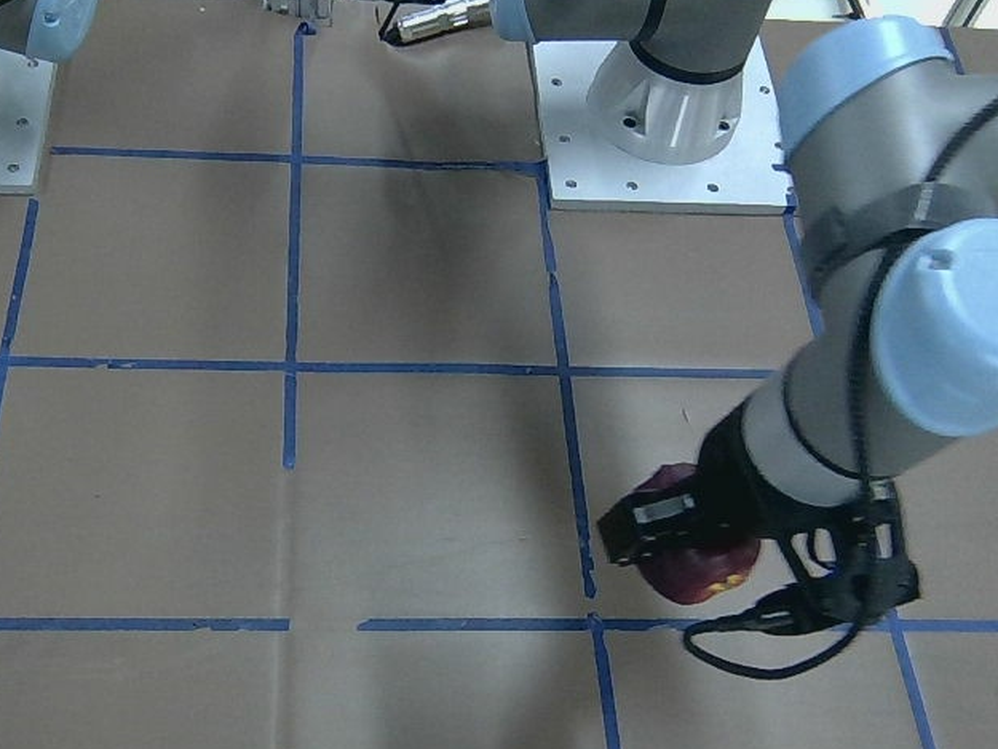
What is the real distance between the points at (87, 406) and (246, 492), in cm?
16.1
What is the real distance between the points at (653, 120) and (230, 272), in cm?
43.1
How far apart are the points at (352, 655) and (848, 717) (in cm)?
37.6
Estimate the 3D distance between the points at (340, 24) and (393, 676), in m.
0.72
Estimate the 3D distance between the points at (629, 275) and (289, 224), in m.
0.32
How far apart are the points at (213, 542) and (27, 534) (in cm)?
14.6
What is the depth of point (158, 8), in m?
1.19
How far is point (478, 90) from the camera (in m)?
1.15
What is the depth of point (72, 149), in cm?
108.7
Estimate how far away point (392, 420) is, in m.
0.95
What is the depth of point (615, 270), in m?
1.04
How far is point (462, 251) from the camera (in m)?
1.05
